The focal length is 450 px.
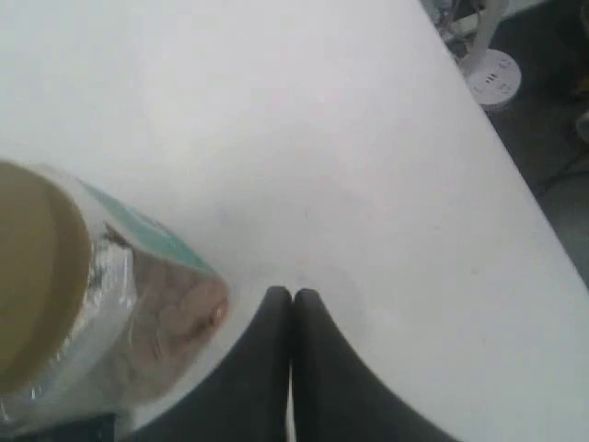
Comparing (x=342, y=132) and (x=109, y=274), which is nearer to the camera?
(x=109, y=274)

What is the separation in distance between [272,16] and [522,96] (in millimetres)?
1008

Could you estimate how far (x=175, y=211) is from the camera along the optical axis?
0.343 m

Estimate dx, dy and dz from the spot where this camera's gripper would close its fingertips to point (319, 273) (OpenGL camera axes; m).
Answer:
(0.018, -0.016, -0.185)

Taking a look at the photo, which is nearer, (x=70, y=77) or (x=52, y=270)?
(x=52, y=270)

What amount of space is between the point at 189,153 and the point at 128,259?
15.9 cm

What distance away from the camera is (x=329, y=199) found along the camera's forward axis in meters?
0.321

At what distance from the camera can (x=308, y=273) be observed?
0.306 metres

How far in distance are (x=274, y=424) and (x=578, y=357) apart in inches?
10.27

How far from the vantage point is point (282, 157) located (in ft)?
1.113

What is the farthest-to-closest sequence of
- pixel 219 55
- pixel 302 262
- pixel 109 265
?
1. pixel 219 55
2. pixel 302 262
3. pixel 109 265

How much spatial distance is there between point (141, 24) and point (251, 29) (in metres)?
0.105

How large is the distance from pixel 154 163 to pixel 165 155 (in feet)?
0.036

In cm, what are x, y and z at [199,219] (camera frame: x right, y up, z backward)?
(-7.0, -1.4, -33.6)

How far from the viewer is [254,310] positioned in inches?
12.06

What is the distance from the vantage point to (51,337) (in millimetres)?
179

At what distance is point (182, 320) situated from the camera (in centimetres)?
28.1

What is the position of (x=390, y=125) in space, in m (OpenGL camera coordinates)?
(0.070, 0.055, -0.329)

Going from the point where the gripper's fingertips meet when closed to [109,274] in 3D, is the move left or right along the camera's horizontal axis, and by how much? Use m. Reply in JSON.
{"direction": "left", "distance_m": 0.081}

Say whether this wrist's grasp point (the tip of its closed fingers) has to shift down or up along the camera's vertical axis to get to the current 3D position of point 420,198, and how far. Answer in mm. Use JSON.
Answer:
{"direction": "up", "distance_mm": 34}

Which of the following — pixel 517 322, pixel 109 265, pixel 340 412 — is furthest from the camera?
pixel 517 322

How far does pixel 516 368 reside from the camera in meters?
0.263

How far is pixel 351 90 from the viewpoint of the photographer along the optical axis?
0.346 metres

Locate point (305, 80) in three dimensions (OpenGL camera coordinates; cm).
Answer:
(0.9, 9.5, -35.7)

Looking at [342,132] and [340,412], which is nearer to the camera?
[340,412]

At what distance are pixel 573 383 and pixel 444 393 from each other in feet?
0.230

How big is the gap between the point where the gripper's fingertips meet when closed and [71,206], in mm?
120
